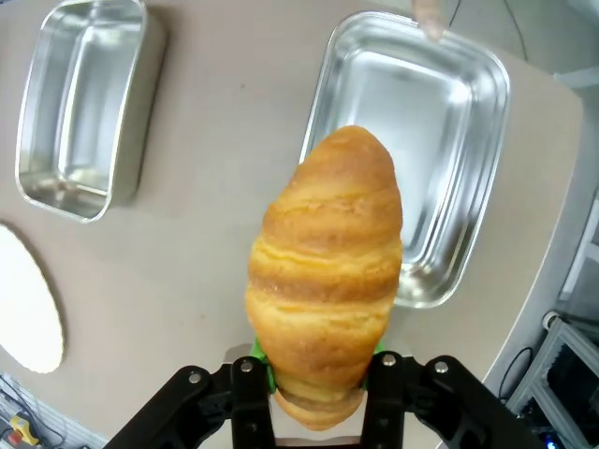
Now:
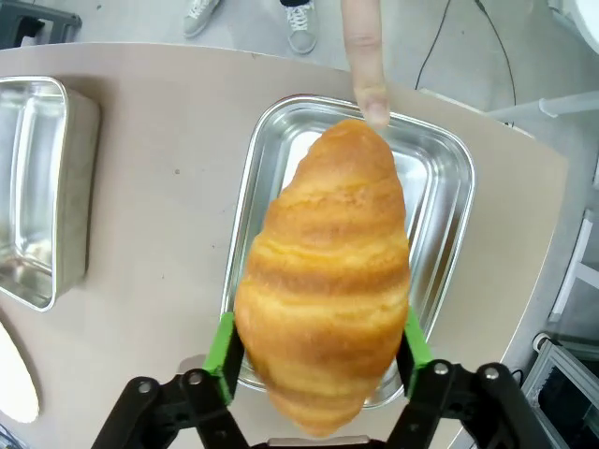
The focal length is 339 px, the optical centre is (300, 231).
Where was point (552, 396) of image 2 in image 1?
[562, 374]
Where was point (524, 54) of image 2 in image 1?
[538, 36]
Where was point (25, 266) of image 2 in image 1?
[68, 189]
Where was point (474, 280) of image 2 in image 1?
[508, 198]
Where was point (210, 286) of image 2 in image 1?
[268, 196]
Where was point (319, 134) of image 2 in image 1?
[376, 57]
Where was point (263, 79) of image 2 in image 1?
[325, 11]
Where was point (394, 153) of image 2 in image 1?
[439, 79]
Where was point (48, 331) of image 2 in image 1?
[84, 261]
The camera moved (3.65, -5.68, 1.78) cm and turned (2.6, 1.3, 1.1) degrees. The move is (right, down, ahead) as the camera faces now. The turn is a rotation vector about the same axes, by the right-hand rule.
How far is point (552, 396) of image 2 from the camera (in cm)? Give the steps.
In image 1: (562, 374)
Lens distortion: too large to triangulate
Depth by eye: about 95.8 cm
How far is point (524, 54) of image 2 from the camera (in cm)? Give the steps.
In image 1: (538, 36)
Lens distortion: too large to triangulate
Depth by eye: about 90.9 cm
